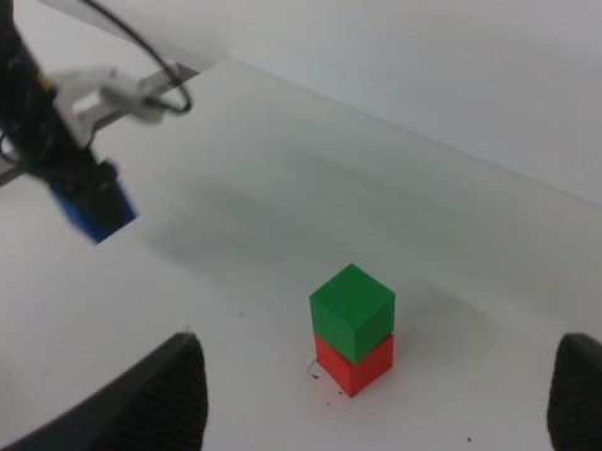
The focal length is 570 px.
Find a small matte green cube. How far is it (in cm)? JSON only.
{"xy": [353, 300], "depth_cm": 44.6}
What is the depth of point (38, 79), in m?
0.438
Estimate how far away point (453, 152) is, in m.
0.759
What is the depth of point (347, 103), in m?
0.820
